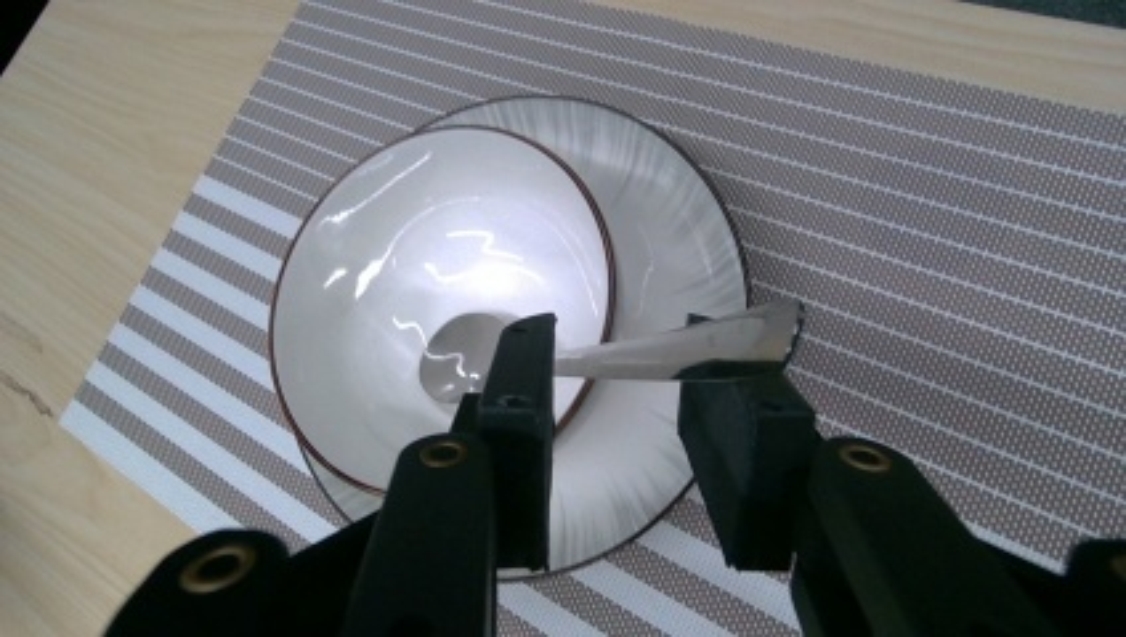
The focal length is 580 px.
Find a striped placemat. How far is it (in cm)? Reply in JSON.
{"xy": [925, 192], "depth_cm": 21.1}
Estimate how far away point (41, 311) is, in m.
0.326
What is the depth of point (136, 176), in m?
0.331
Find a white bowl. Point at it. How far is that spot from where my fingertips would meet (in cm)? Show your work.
Where the fingertips would meet: at (607, 352), depth: about 11.2 cm
White bowl: at (455, 232), depth: about 20.9 cm
Ahead = object depth - fingertip depth = 20.9 - 11.2 = 9.7 cm
Right of the fingertips: about -4.7 cm
Down from the fingertips: about -3.8 cm
Distance = sqrt(ahead^2 + right^2 + down^2) = sqrt(9.7^2 + (-4.7)^2 + (-3.8)^2) = 11.4 cm
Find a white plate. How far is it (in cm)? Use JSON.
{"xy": [622, 473], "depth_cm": 20.5}
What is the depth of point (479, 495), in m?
0.064
